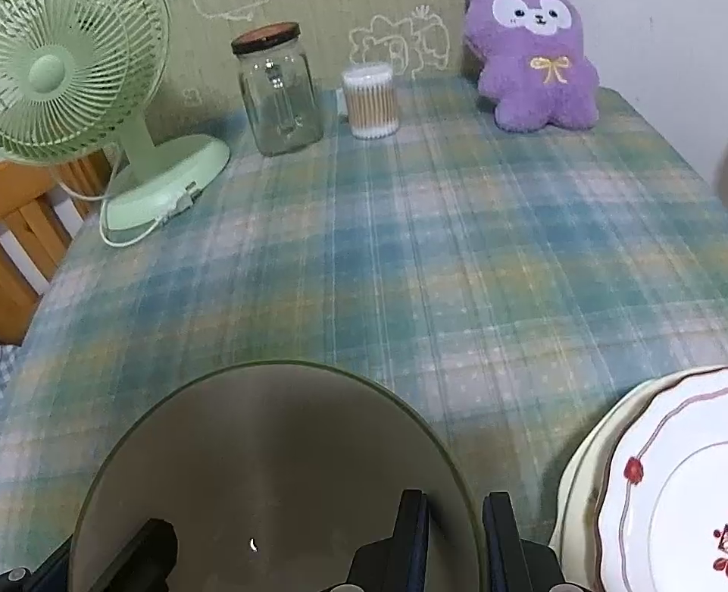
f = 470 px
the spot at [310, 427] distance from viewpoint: 14.1 centimeters.
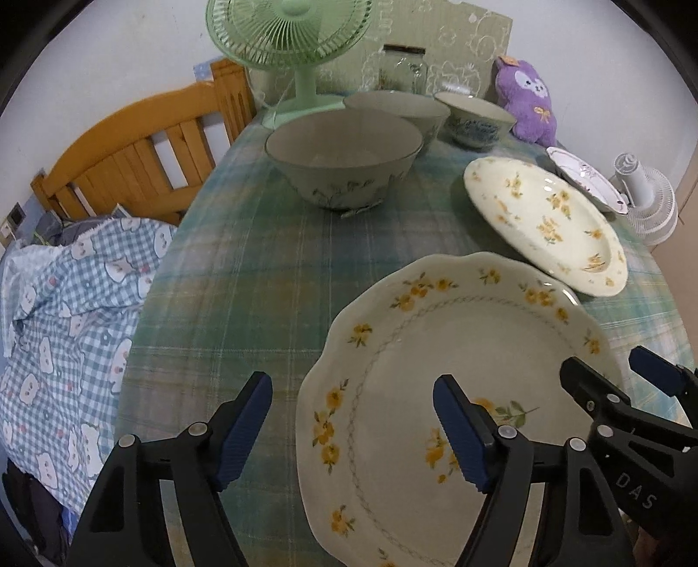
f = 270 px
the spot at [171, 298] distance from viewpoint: 18.6 centimeters.
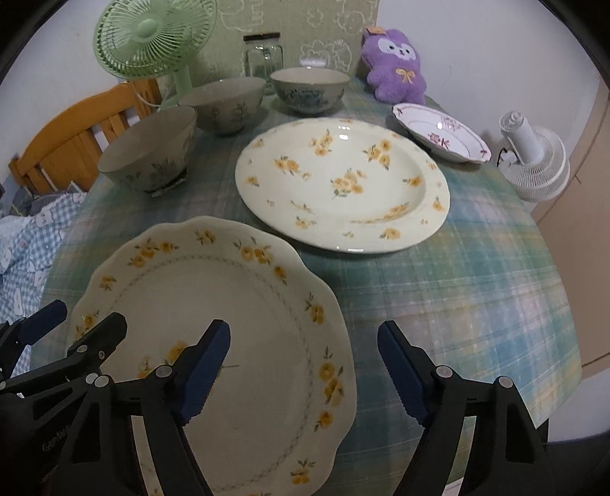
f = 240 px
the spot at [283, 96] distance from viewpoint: 28.2 centimeters.
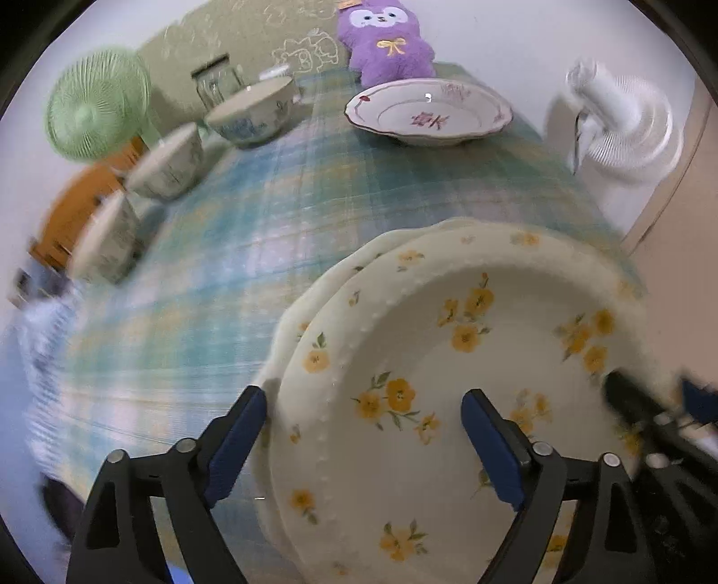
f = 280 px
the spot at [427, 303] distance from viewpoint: 11.6 centimeters.
